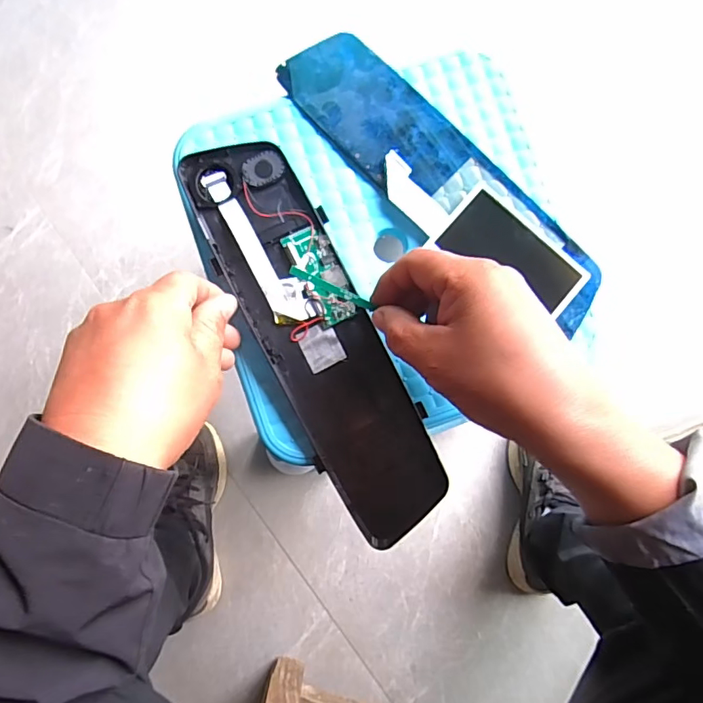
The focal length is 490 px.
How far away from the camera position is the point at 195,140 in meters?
0.35

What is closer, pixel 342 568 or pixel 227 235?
pixel 227 235

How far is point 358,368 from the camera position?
1.124 feet

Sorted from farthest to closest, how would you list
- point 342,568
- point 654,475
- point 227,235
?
1. point 342,568
2. point 227,235
3. point 654,475

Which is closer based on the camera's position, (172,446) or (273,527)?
(172,446)

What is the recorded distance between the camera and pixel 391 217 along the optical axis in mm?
359

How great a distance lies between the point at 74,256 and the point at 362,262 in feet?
2.07

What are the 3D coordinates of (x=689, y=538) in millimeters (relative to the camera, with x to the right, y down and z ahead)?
(149, 82, 215)

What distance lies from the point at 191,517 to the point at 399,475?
0.46 m

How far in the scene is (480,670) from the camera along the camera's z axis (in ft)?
2.57

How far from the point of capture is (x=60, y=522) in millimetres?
197

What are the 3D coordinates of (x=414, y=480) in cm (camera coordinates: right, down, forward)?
(4.4, 9.0, 34.1)

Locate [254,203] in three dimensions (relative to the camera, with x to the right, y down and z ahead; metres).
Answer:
(-0.066, -0.100, 0.330)

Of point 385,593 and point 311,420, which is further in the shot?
point 385,593

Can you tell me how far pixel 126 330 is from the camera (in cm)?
24.0

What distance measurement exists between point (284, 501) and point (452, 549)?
0.28m

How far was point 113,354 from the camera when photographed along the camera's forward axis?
23.2 cm

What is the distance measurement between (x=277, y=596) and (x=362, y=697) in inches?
8.13

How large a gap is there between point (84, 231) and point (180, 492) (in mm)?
448

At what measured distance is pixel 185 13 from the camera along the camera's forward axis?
0.84m

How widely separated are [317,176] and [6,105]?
2.437 feet

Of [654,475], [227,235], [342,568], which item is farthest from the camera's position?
[342,568]

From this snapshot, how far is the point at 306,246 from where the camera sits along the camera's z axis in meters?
0.33
